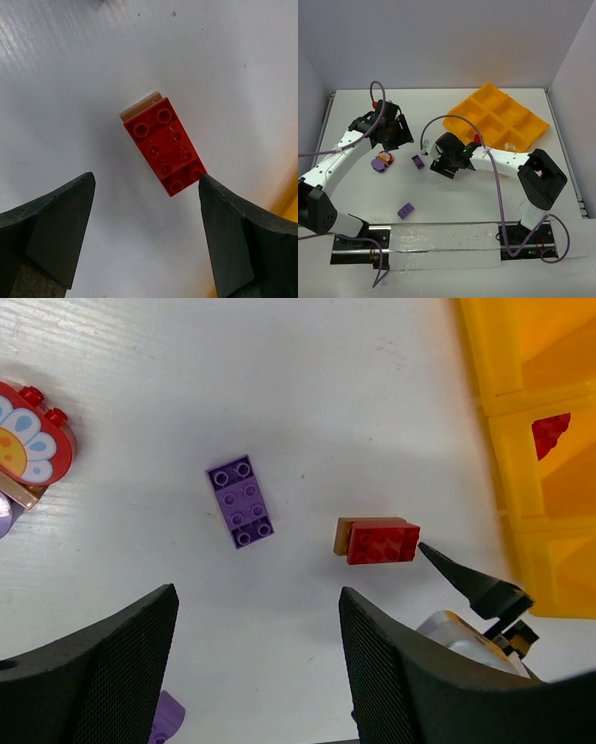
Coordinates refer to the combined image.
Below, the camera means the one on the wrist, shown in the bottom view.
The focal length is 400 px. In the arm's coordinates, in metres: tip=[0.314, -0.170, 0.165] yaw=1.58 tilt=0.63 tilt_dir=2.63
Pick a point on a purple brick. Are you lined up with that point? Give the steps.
Purple brick: at (241, 501)
Spot straight below the gripper: (191, 499)
Gap right in the picture ≈ 0.032 m
Gap up in the picture ≈ 0.001 m
Picture right, in the arm's axes = (cos(yaw), sin(yaw)) = (cos(1.58), sin(1.58)) = (-0.009, 1.000)
Picture up, in the arm's axes = (-sin(yaw), cos(yaw)) = (-1.000, -0.009)
Move = gap right · picture right + gap up · picture up = 0.032 · (-0.009, 1.000) + 0.001 · (-1.000, -0.009) = (-0.001, 0.032) m
New position = tip + move = (0.314, -0.170) + (-0.001, 0.032) = (0.313, -0.138) m
Distance to move = √((-0.001)² + 0.032²) = 0.032 m
Lined up (within 0.02 m)? 0.032 ≥ 0.02, so no
